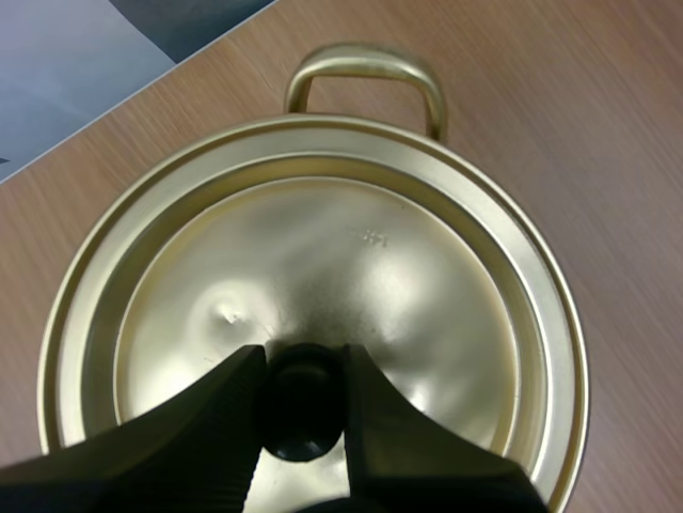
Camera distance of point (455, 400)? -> About 13.8 cm.
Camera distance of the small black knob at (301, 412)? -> About 11.5 cm.
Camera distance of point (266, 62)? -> About 22.4 cm.
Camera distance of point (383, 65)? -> About 12.1 cm.
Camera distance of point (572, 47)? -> About 21.2 cm.
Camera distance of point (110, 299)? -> About 13.7 cm.
